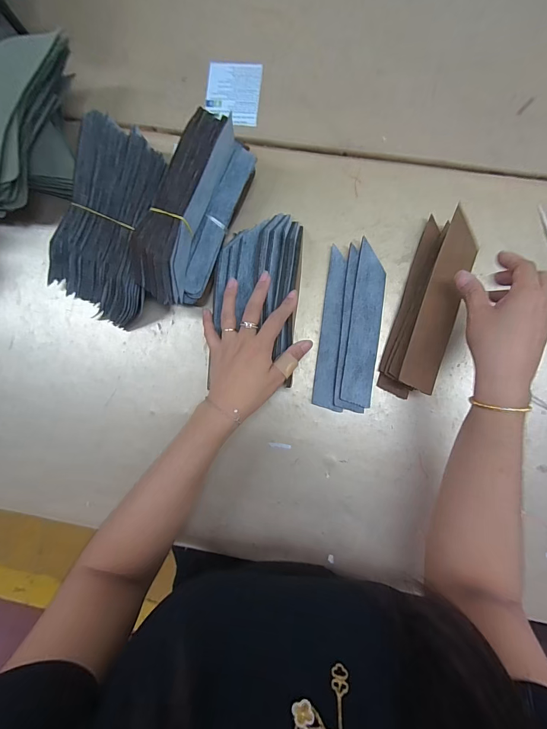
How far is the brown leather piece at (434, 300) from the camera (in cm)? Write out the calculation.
Endpoints: (467, 220), (413, 389)
Actual size ≈ 19.8 cm
Size in pixels = sqrt((467 - 413)^2 + (389 - 220)^2) = 177 px
Focal length ≈ 330 px
Depth = focal length * actual size / size in pixels = 330 * 19.8 / 177 = 36.9 cm
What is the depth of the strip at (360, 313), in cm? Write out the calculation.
Endpoints: (374, 254), (354, 410)
Actual size ≈ 19.4 cm
Size in pixels = sqrt((374 - 354)^2 + (410 - 254)^2) = 157 px
Depth = focal length * actual size / size in pixels = 330 * 19.4 / 157 = 40.8 cm
